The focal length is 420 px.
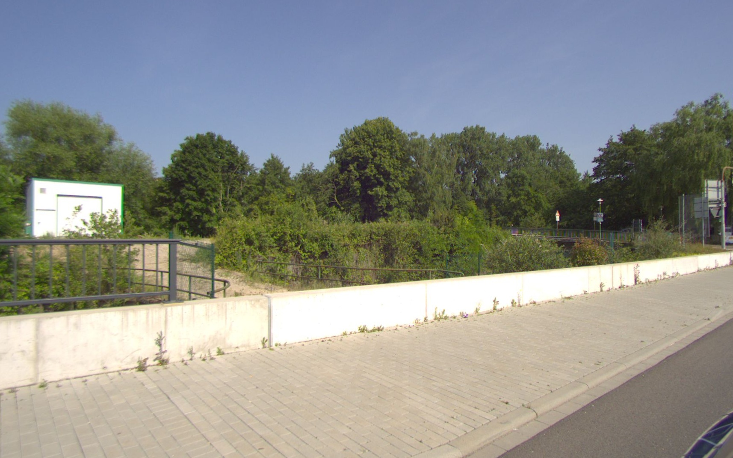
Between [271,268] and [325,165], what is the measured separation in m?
50.2

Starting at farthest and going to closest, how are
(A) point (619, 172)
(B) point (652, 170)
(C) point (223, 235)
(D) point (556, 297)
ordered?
(A) point (619, 172) > (B) point (652, 170) > (C) point (223, 235) > (D) point (556, 297)

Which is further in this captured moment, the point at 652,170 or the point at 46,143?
the point at 652,170

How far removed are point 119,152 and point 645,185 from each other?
5990cm

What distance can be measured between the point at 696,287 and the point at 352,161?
5234 cm

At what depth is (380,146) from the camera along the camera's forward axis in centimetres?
6456

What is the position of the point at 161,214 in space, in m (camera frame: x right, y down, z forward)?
(-25.11, -1.73, 52.18)

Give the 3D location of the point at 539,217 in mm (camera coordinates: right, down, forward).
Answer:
(30885, -1950, 75784)

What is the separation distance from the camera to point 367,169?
58.6 metres

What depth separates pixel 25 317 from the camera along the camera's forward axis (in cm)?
1238

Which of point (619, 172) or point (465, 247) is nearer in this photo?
point (465, 247)

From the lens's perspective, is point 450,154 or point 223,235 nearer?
point 223,235

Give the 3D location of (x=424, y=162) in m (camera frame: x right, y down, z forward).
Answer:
(8.32, -9.11, 60.51)

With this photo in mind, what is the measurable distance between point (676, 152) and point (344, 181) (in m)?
40.1

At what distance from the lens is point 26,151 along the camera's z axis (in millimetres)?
41456

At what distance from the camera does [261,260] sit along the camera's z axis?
16546mm

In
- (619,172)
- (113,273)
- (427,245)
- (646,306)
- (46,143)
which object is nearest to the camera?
(646,306)

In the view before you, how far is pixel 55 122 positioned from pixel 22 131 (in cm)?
310

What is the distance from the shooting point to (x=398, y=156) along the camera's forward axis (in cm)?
6079

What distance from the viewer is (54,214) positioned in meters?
33.6

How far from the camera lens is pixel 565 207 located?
64714 mm

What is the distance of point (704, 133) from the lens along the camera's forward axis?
4287 centimetres

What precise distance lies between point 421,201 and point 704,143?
3283cm
